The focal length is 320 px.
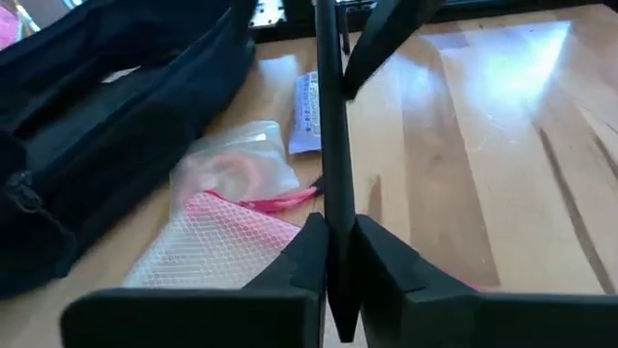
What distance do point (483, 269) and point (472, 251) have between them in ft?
0.04

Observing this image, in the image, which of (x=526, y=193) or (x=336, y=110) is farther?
(x=526, y=193)

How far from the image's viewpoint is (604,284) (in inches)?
6.53

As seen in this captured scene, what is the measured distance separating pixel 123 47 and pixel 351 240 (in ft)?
1.69

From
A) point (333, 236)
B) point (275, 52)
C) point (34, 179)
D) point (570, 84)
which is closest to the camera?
point (333, 236)

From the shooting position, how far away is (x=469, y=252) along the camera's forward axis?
0.19m

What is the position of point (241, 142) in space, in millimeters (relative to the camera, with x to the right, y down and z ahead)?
(-60, -28, 282)

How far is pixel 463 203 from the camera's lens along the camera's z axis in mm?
217

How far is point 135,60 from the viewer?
479 mm

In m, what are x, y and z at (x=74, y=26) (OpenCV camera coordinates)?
(-0.323, -0.203, 0.435)

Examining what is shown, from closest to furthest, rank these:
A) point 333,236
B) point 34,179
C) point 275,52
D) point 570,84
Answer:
point 333,236 → point 34,179 → point 570,84 → point 275,52

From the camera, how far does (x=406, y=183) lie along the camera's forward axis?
9.35 inches

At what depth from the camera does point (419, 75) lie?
13.06 inches

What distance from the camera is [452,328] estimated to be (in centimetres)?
4.6

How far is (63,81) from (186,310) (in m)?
0.55

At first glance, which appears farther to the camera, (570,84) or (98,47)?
(98,47)

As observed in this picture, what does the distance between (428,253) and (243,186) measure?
145 mm

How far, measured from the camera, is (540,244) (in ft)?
0.61

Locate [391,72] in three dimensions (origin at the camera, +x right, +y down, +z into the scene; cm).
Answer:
(9.0, -11.1, 34.4)

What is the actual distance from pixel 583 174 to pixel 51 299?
383mm

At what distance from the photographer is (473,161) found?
0.791 feet

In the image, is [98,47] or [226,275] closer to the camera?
[226,275]

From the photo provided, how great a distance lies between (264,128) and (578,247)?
245 mm
